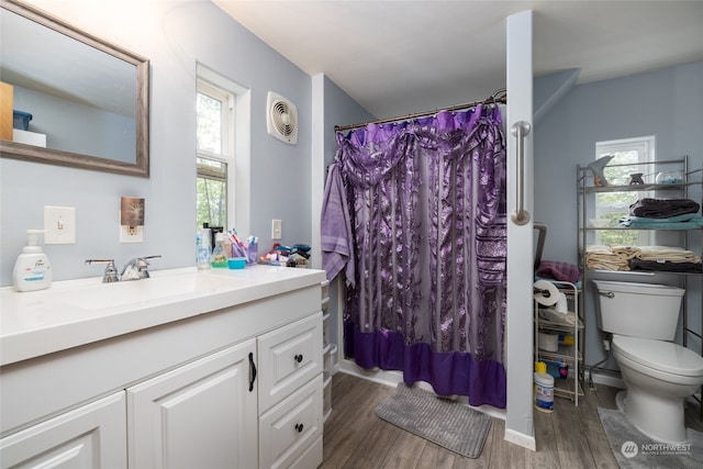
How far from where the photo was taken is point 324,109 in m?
2.17

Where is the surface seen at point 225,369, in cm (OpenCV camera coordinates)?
(-41, 44, 91)

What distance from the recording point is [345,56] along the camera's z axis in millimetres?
1918

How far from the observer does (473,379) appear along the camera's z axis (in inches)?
70.3

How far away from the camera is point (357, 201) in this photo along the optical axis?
7.14 ft

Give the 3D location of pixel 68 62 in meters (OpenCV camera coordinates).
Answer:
(-0.98, -0.60, 0.98)

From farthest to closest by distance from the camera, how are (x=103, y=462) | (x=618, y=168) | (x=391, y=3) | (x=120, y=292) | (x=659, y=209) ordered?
(x=618, y=168) > (x=659, y=209) > (x=391, y=3) > (x=120, y=292) > (x=103, y=462)

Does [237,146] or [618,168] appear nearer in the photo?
[237,146]

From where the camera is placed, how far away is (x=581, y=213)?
2.18 metres

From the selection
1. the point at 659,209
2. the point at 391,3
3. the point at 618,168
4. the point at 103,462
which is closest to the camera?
the point at 103,462

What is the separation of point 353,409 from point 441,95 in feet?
8.33

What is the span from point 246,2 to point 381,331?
2.17 meters

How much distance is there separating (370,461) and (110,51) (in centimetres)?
213

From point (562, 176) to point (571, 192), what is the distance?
0.15 meters

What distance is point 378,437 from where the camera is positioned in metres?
1.59

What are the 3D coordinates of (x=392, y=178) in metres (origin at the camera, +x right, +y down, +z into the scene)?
(0.30, -0.41, 2.07)

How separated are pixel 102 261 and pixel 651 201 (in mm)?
2951

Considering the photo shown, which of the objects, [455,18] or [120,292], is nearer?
[120,292]

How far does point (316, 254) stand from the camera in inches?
86.8

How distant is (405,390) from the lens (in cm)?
203

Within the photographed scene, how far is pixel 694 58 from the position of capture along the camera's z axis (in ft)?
6.19

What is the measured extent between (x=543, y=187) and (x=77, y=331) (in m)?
2.80

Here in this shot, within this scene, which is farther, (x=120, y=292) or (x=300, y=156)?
(x=300, y=156)
